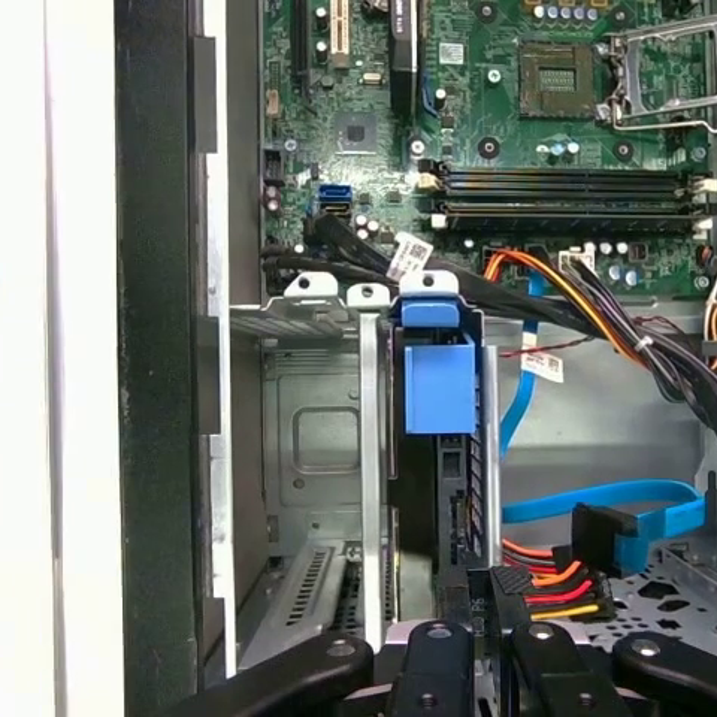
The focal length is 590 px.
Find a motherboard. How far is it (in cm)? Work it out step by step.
Pixel: (453, 123)
Edges: (262, 148), (708, 148)
Size in pixels = 708 − 262 = 446 px
True size ≈ 24.5 cm
Depth = focal length × true size ÷ size in pixels = 590 × 24.5 ÷ 446 = 32.4 cm
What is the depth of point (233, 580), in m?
0.161
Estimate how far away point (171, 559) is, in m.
0.153
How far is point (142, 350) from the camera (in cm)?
15.2
